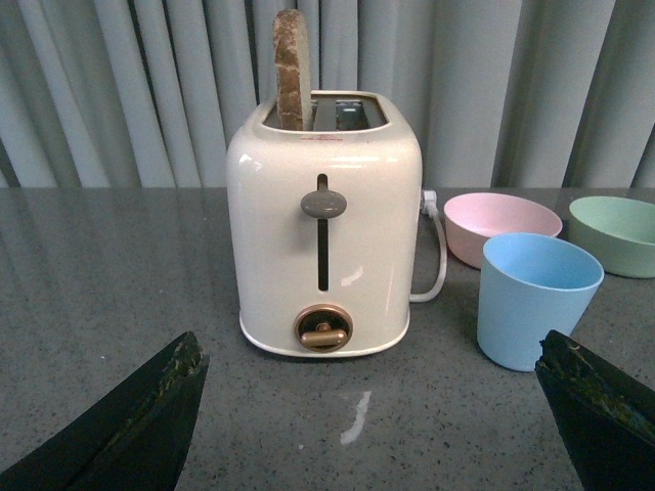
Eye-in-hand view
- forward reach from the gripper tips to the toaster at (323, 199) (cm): 11.8
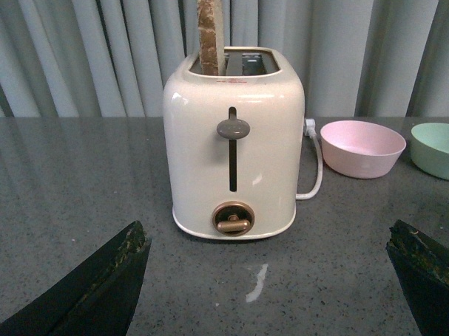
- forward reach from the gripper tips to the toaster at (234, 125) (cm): 11.8
